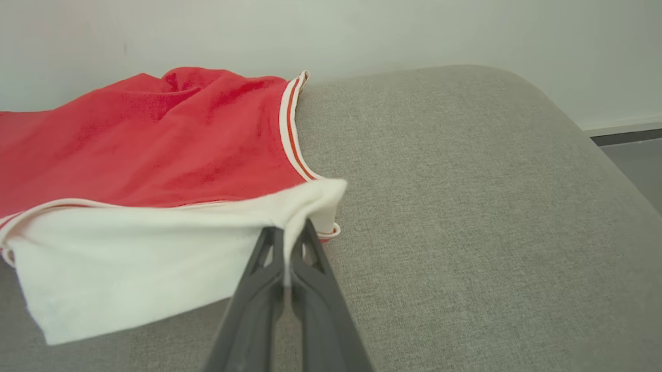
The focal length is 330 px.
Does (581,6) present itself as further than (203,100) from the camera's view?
Yes

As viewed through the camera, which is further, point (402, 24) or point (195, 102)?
point (402, 24)

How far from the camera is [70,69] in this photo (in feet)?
1.377

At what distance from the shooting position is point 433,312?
191 mm

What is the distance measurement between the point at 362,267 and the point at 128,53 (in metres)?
0.433

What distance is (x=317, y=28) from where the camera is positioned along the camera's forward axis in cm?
45.3

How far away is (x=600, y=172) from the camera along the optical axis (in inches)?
11.21

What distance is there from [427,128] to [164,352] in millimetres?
268

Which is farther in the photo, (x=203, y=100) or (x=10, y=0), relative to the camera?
(x=10, y=0)

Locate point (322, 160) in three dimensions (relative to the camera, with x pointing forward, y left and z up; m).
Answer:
(0.269, 0.008, 0.021)

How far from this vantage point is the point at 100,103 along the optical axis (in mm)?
285

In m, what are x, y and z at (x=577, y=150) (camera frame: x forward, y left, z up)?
(0.301, -0.215, 0.031)

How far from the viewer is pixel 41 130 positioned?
0.264 metres

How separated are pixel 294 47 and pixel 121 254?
404 mm

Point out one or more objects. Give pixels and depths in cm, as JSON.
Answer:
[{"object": "white cloth", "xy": [139, 263], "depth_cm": 12.9}]

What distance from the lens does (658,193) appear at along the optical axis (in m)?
0.663

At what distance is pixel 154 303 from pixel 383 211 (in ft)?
0.525

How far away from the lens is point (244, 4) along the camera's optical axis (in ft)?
1.361
